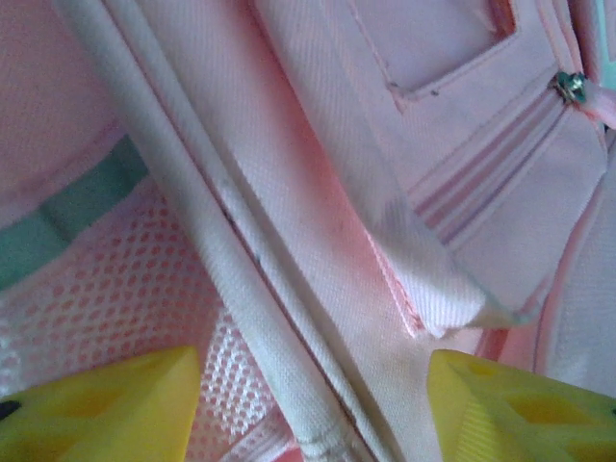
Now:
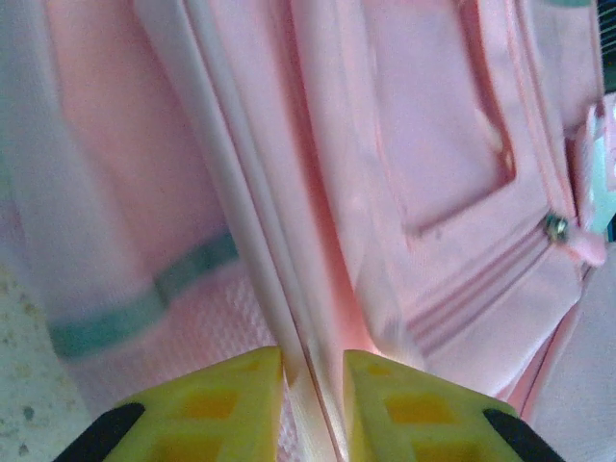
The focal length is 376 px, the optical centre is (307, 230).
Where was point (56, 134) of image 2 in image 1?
out of view
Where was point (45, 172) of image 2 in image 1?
out of view
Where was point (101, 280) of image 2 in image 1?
out of view
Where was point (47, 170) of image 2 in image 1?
out of view
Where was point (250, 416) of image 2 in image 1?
on the gripper
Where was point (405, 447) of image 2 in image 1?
on the gripper
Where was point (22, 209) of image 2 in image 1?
out of view
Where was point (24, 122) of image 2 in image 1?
out of view
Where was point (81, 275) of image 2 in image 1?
out of view
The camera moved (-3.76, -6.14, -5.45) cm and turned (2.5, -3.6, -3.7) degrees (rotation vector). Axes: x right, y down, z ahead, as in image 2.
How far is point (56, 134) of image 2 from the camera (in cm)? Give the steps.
In image 1: out of view, so can't triangulate
Estimated depth ≈ 11.2 cm
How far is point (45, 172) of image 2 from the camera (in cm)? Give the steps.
In image 1: out of view, so can't triangulate
Estimated depth ≈ 11.3 cm
